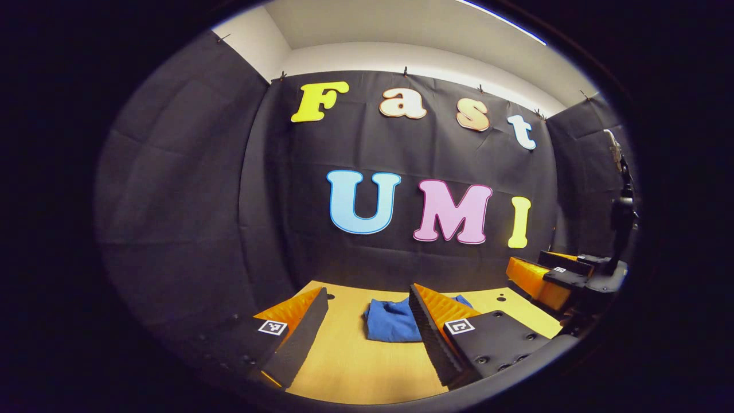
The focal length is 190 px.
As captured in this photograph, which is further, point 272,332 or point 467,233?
point 467,233

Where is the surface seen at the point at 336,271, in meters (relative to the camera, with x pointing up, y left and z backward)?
(-0.323, 0.143, -0.818)

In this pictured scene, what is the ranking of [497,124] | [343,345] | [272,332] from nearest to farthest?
[272,332] → [343,345] → [497,124]

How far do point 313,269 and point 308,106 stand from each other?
0.956 metres

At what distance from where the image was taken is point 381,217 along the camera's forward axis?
745mm

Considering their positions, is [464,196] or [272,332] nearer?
[272,332]

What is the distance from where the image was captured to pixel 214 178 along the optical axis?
24.16 inches

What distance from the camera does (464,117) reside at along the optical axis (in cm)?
64.8

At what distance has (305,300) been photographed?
108 mm

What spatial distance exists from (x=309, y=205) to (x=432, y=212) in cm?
54.3

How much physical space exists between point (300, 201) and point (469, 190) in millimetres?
750

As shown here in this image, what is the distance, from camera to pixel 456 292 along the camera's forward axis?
691mm

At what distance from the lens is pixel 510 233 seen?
24.43 inches

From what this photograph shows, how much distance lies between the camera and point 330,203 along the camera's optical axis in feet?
2.604

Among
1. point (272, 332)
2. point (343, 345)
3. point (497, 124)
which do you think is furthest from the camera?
point (497, 124)

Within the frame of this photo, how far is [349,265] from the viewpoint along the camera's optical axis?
2.623 feet

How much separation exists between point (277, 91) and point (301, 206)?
0.830 m

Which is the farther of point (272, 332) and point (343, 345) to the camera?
point (343, 345)

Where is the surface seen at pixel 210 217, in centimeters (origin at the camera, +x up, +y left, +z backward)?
(-3.1, 69.8, -59.7)

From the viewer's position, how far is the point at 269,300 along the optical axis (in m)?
0.815

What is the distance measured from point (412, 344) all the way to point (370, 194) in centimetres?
64.2

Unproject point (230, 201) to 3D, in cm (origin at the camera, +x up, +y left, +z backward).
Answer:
(5.5, 66.3, -71.2)

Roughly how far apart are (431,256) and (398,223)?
21.3 centimetres
